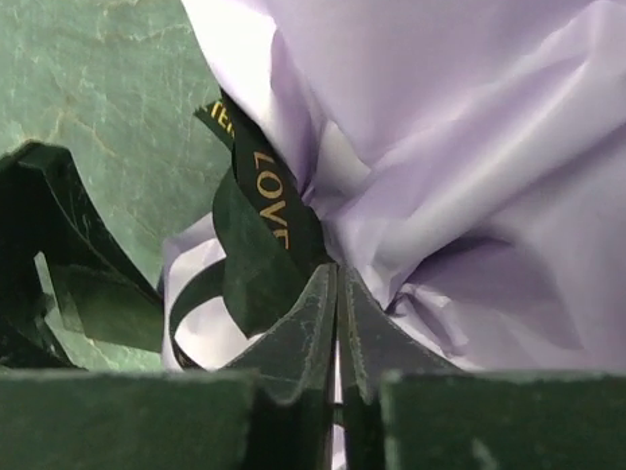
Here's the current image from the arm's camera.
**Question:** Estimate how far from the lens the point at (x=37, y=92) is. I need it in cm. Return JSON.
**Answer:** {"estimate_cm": 40.1}

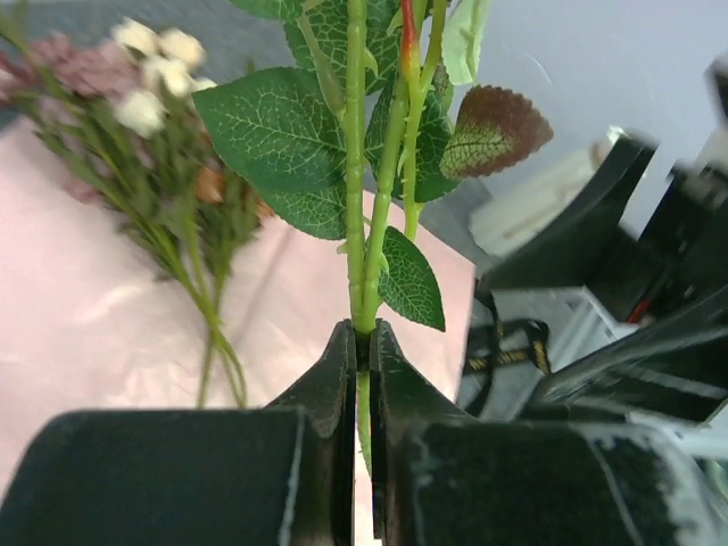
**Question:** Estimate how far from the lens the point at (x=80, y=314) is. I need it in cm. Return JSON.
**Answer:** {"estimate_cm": 38.1}

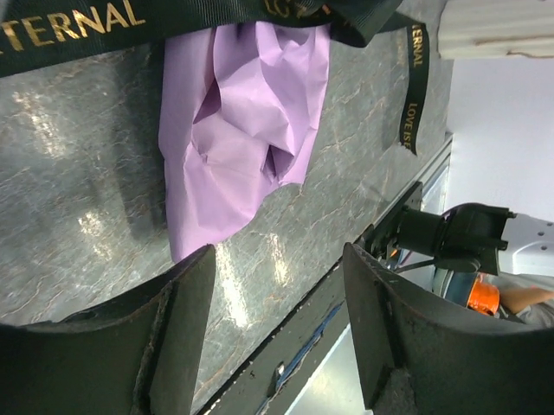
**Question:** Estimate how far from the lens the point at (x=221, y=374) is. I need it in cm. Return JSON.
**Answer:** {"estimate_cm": 26.9}

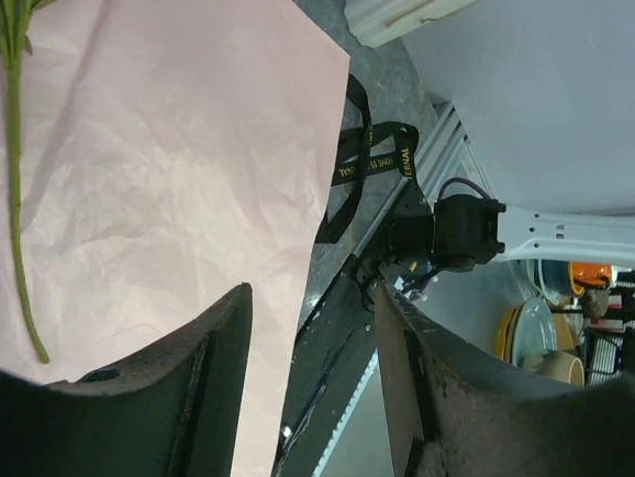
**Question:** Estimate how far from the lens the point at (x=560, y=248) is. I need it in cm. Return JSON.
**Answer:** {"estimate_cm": 47.5}

